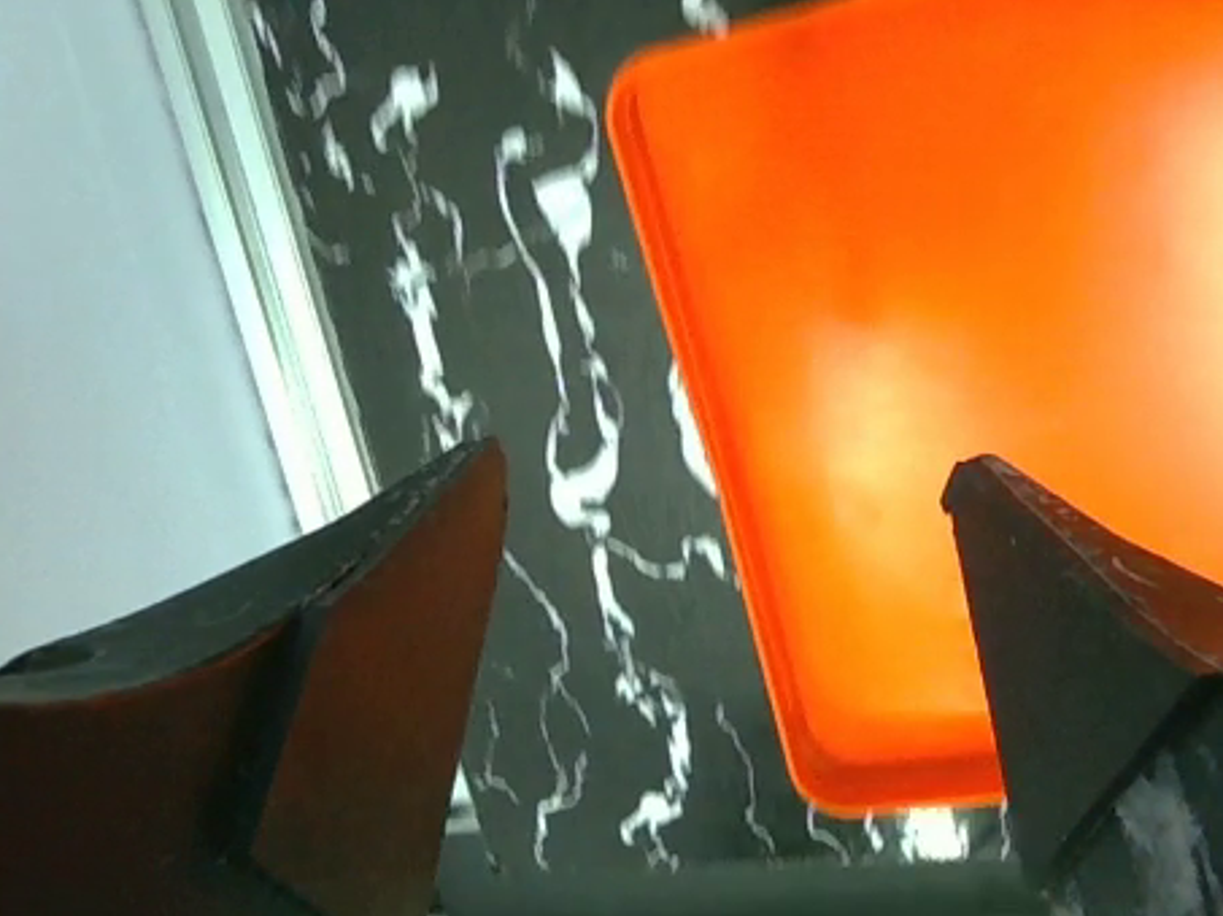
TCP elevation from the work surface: 113 millimetres
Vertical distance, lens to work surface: 248 millimetres
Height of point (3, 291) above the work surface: 35 millimetres
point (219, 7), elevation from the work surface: 0 millimetres
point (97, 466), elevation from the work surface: 25 millimetres
